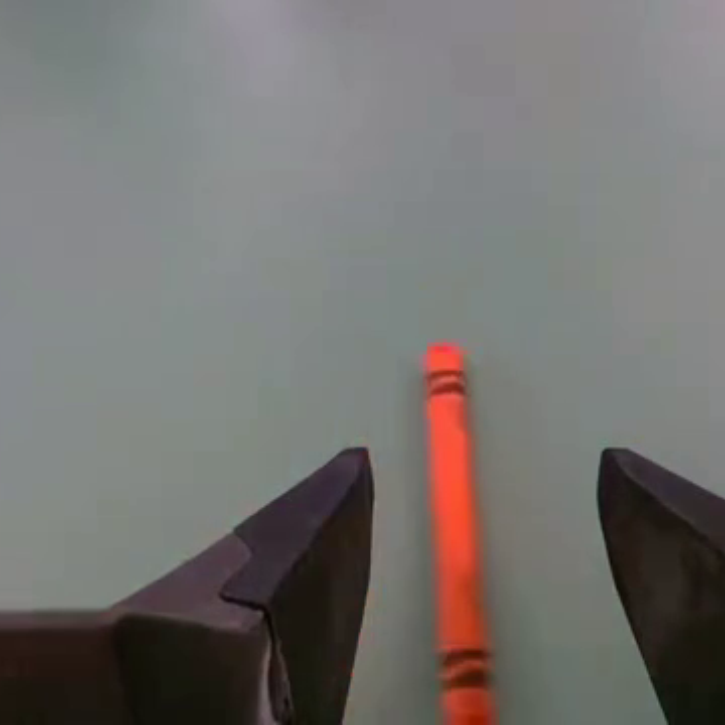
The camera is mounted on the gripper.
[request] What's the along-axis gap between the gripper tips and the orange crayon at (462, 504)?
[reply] 23 millimetres
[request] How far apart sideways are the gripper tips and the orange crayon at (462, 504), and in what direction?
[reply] 2 millimetres to the left
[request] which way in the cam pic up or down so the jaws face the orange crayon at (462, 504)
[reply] down
